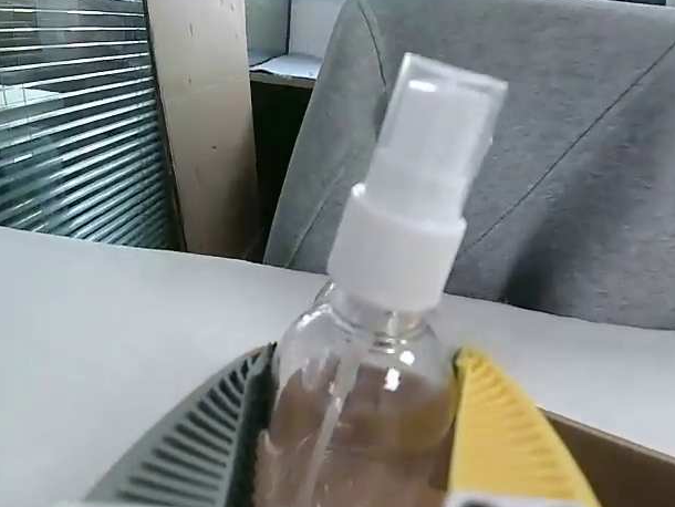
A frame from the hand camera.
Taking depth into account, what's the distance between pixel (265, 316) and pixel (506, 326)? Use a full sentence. A string stretched from pixel (265, 316) to pixel (506, 326) would measure 18 centimetres.
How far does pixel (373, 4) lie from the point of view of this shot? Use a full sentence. Pixel (373, 4) is at a depth of 36 centimetres.
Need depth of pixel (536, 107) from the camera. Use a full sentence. The estimated depth of pixel (536, 107) from the camera is 35 centimetres.
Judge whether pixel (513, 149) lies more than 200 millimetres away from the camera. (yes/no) yes
